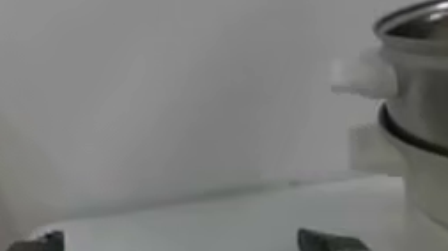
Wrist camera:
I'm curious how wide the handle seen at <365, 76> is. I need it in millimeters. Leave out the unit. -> 45
